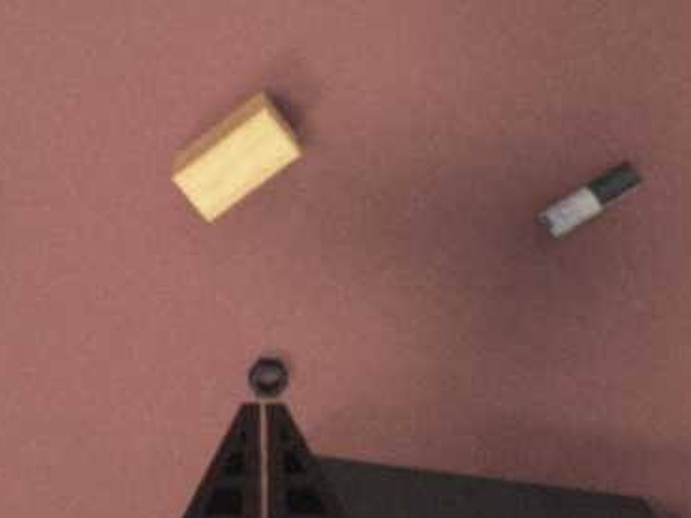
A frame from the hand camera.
1. If you measured from the camera, would the block at x=235, y=156 or the nut at x=267, y=387 be closer?
the block
2. I'm wondering how far the nut at x=267, y=387 is from the battery at x=590, y=199.
7.6 in
3. Say the depth of the battery at x=590, y=199.
15.7 in
4. Can you tell if the spot at pixel x=579, y=42 is more than 6 in away from the camera? Write 1 for yes and 0 for no.
1
5. I'd like the distance from the camera to the spot at pixel x=181, y=30.
13.7 in
